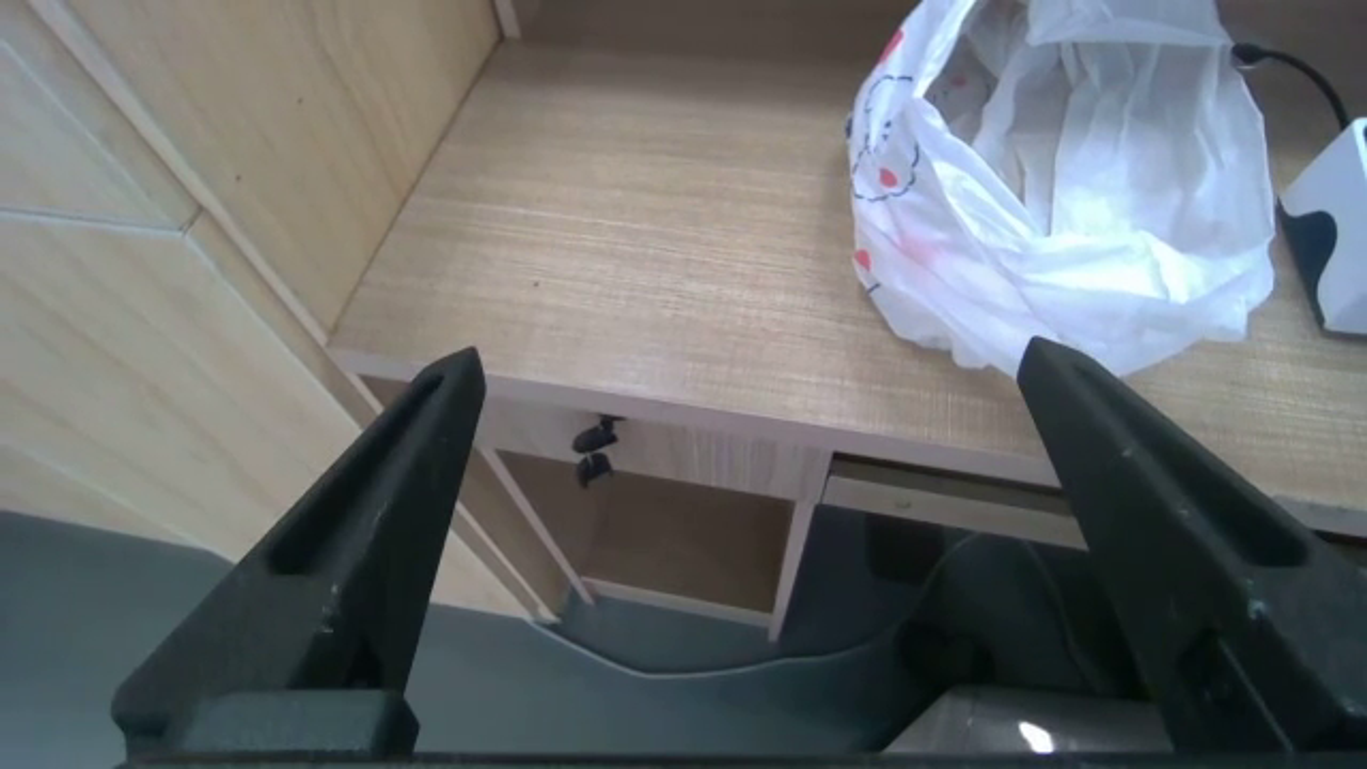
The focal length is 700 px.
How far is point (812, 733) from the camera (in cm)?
95.6
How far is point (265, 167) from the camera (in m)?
0.368
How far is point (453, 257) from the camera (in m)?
0.465
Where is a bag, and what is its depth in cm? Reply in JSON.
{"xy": [1060, 182], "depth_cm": 46.6}
